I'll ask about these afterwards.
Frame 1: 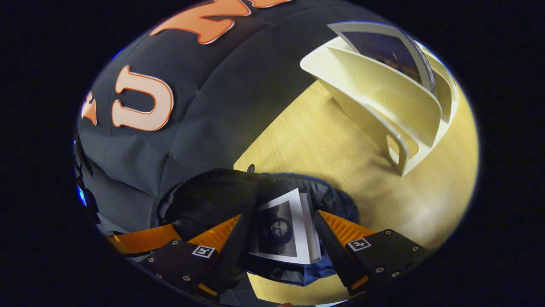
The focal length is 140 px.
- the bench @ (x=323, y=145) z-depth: 32.0cm
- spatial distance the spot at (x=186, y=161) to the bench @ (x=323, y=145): 55.4cm
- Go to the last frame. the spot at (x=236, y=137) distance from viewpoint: 54.2cm
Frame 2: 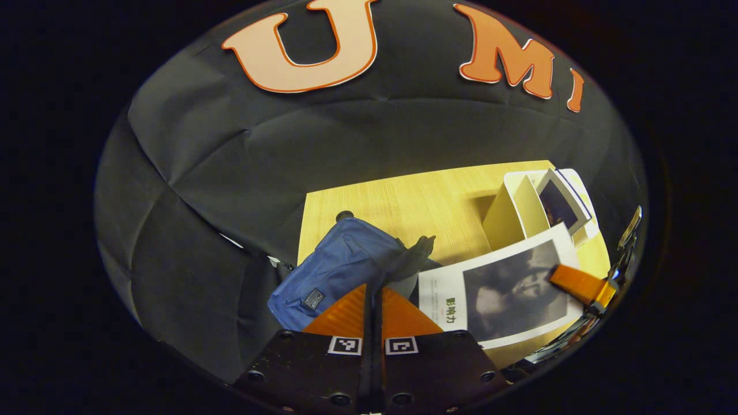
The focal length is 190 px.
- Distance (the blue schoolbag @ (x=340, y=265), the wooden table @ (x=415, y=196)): 34.8cm
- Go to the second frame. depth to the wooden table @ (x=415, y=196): 57.2cm
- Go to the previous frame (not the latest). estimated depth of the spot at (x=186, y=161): 52.0cm
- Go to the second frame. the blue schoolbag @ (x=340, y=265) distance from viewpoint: 35.8cm
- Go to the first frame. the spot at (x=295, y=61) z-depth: 33.0cm
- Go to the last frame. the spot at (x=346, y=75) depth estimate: 27.2cm
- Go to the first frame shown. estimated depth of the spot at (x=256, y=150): 54.6cm
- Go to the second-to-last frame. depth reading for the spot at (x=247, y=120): 49.5cm
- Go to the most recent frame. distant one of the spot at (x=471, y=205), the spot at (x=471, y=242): the spot at (x=471, y=205)
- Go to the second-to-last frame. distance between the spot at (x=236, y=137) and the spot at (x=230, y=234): 48.8cm
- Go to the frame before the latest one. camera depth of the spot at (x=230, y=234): 9.7cm
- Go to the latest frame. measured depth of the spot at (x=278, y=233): 67.4cm
